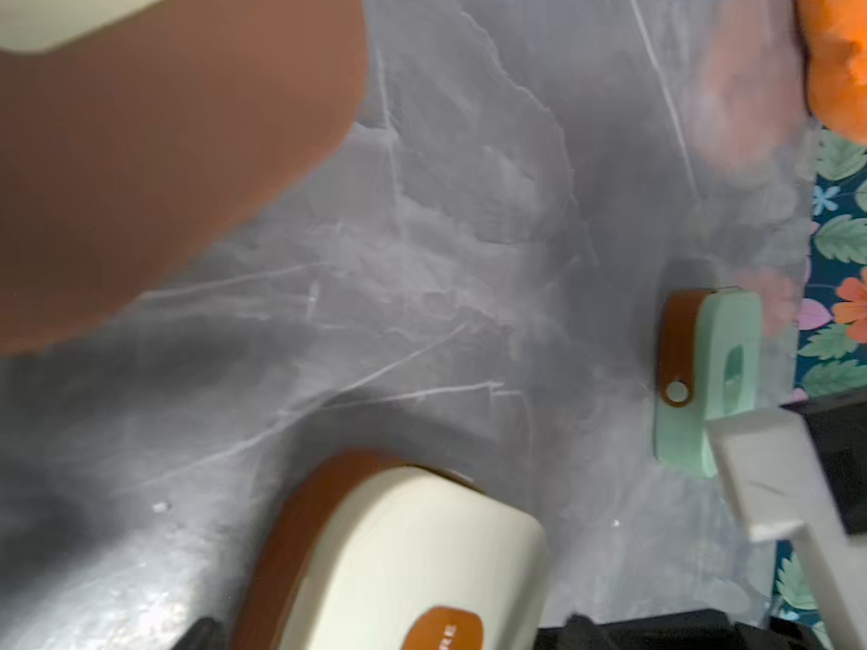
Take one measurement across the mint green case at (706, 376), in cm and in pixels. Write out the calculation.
Actual span ≈ 10.5 cm
Edges: (699, 476), (714, 289)
Span in the image = √((714 - 699)² + (476 - 289)²) = 188 px
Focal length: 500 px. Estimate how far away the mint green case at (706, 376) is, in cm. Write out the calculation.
Depth = focal length · actual span / span in the image = 500 · 10.5 / 188 = 27.9 cm
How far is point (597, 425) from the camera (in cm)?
25.8
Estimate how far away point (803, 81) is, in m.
0.48
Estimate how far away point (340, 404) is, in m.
0.15
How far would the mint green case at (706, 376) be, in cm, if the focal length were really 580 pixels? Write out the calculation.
Depth = focal length · actual span / span in the image = 580 · 10.5 / 188 = 32.4 cm
